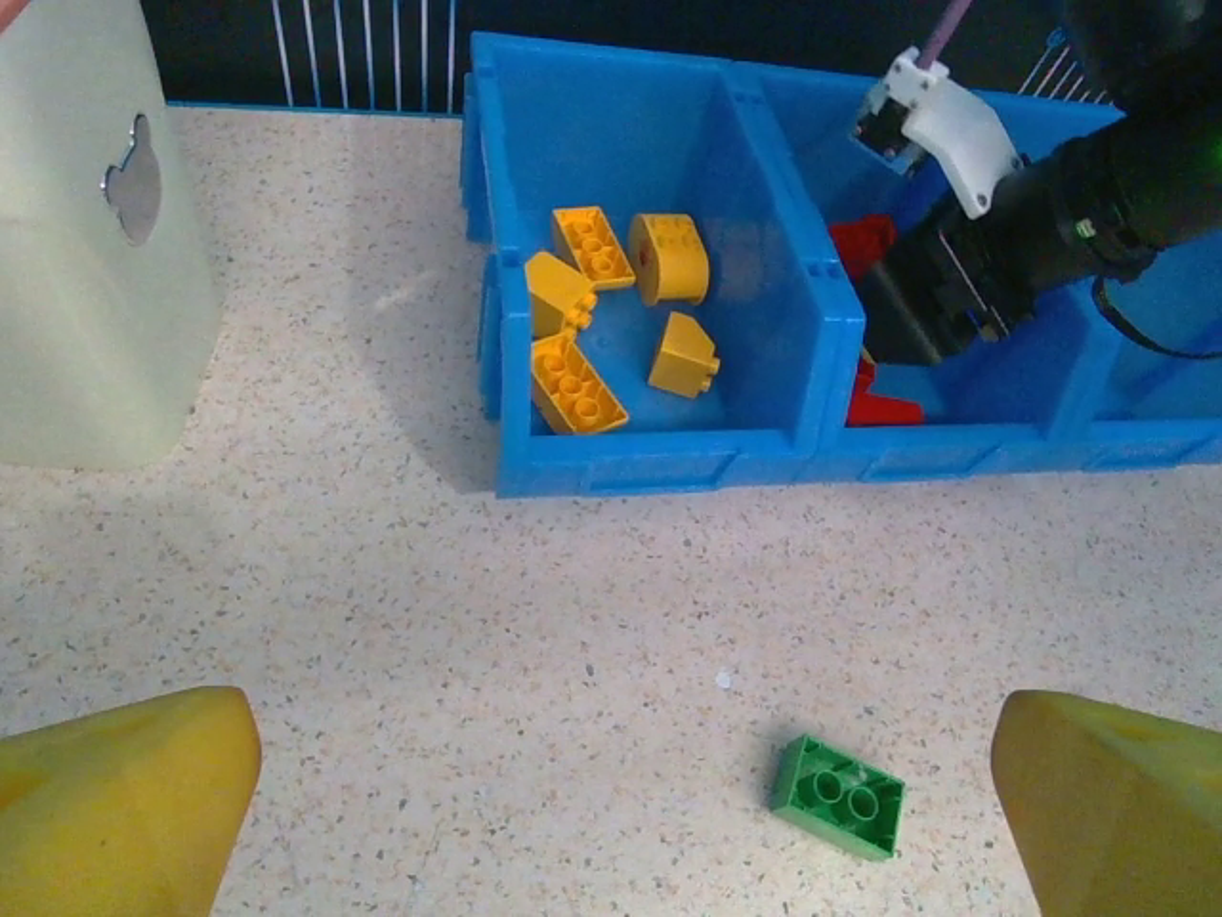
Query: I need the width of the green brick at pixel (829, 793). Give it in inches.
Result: roughly 1.4 inches
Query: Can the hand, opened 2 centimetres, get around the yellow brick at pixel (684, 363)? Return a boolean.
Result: false
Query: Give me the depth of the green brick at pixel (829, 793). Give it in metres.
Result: The camera is 0.313 metres from the green brick at pixel (829, 793).
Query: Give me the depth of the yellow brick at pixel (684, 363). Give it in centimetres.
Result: The depth is 40.8 centimetres.
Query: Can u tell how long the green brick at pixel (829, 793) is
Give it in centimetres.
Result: 5.2 centimetres end to end.
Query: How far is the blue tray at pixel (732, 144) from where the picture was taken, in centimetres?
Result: Close to 40.7 centimetres.
